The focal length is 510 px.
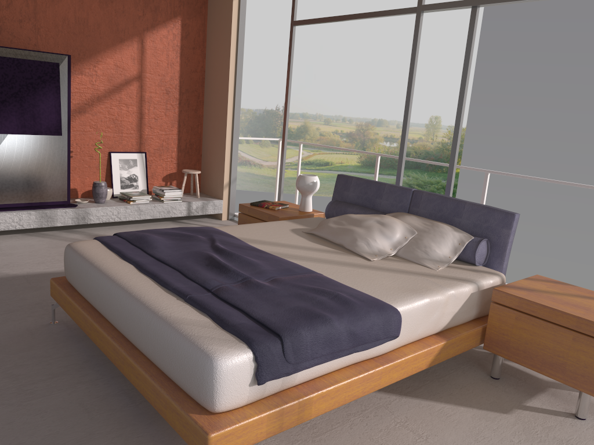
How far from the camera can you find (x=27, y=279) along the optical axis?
4095 mm

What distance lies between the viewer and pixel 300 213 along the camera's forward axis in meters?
4.71

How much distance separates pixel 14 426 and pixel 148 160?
456cm

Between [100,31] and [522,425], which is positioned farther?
[100,31]

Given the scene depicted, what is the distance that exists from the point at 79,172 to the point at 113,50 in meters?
1.46

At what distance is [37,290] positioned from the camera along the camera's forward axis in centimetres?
390

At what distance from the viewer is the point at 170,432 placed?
2358 mm

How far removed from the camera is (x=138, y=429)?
2365mm

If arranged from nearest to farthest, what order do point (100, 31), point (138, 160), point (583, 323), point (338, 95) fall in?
point (583, 323) → point (100, 31) → point (138, 160) → point (338, 95)

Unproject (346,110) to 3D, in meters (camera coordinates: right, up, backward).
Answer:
(2.19, 5.02, -23.01)

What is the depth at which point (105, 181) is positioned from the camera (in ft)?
20.4

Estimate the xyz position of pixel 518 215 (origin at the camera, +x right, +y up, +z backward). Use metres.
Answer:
(1.47, 0.04, -3.41)

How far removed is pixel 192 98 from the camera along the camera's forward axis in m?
6.71

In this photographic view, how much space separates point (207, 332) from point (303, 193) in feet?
9.09

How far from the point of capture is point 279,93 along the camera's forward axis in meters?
22.8

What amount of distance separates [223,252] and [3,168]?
127 inches

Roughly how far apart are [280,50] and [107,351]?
70.3 feet

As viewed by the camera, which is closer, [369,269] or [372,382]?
[372,382]

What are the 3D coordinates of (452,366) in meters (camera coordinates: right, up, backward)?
(0.97, -0.90, -3.22)

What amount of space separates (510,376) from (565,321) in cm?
62

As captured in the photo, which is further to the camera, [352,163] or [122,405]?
[352,163]

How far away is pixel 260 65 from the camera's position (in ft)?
74.0

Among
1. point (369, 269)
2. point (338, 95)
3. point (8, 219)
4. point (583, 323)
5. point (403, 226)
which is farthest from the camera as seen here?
point (338, 95)
